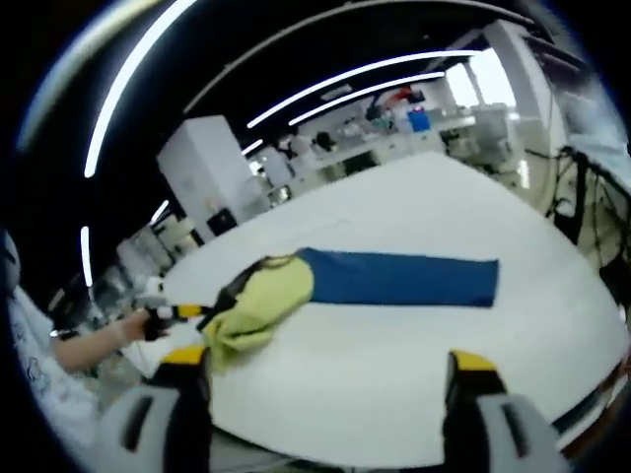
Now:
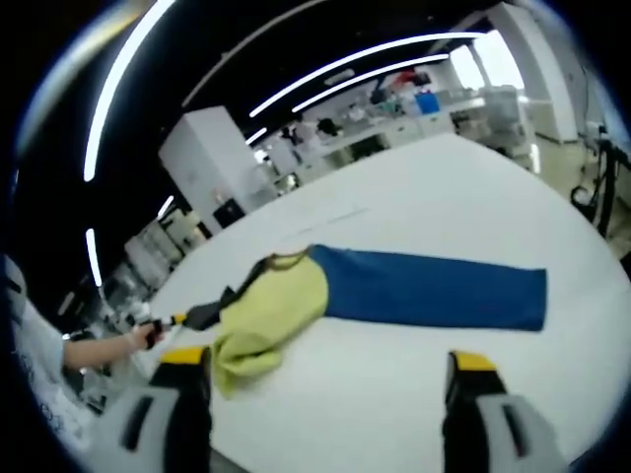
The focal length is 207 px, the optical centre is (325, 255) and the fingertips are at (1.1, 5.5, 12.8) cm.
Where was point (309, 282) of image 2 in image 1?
[297, 276]
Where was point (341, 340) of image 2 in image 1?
[323, 319]
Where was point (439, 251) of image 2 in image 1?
[408, 251]
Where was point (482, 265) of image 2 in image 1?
[443, 259]
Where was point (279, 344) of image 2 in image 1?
[271, 324]
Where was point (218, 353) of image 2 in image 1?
[217, 330]
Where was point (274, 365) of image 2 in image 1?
[267, 340]
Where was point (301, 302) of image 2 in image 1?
[290, 291]
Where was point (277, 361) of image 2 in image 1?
[270, 337]
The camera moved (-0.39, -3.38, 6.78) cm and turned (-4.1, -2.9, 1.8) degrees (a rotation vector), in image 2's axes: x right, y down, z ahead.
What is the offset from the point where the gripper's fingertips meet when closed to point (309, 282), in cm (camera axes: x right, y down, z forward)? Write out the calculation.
In image 1: (297, 276)
Lens distortion: small
With the camera's turn undone = (297, 276) rotated by (4.1, 2.9, -1.8) degrees = (308, 262)
Shift in y = 262 - 282 = -20 px
Pixels from centre = 262 - 255 = 7 px
Depth = (focal length * move down - pixels from centre * move ahead) / shift = (207 * (-3.38) - 7 * 6.78) / (-20) = (-699.66 - 47.46) / (-20) = -747.12 / (-20) = 37.4 cm
Right of the camera: about -3.0 cm
Down from the camera: about 5.0 cm
From the fingertips = (right, down, depth) - fingertips = (-3.0, 5.0, 37.4) - (1.1, 5.5, 12.8) = (-4.1, -0.5, 24.6) cm
Would the fingertips close on that exact spot? no
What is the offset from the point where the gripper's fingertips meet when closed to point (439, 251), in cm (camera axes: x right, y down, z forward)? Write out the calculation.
In image 1: (408, 251)
Lens distortion: too large to triangulate
Depth: about 28.5 cm
Right of the camera: about 17.6 cm
Down from the camera: about -0.5 cm
From the fingertips = (right, down, depth) - fingertips = (17.6, -0.5, 28.5) - (1.1, 5.5, 12.8) = (16.5, -6.0, 15.7) cm
Would the fingertips close on that exact spot? no
